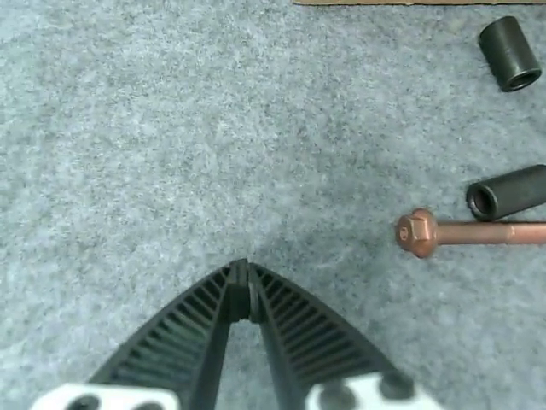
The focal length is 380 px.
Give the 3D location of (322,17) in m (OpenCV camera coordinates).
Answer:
(0.027, -0.100, 0.207)

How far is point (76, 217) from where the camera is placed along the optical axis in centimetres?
15.8

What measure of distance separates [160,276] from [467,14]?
216 mm

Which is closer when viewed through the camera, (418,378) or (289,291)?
(289,291)

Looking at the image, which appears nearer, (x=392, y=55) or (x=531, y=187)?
(x=531, y=187)

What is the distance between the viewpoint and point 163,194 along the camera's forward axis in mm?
165

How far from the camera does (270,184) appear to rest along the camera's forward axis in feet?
0.563

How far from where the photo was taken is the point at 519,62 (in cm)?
19.1

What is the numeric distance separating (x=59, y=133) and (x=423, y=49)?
18.5 cm

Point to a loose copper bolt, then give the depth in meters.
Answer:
[469,231], 0.160 meters

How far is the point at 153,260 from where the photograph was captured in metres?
0.156

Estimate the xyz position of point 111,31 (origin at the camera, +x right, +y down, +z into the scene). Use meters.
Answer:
(-0.079, -0.086, 0.190)

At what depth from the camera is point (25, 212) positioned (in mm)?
157

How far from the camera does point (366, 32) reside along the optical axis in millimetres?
207

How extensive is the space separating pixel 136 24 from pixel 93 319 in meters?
0.141

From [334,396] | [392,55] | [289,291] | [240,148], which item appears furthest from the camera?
[392,55]

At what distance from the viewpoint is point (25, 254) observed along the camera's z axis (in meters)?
0.151

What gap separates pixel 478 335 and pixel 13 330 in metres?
0.181
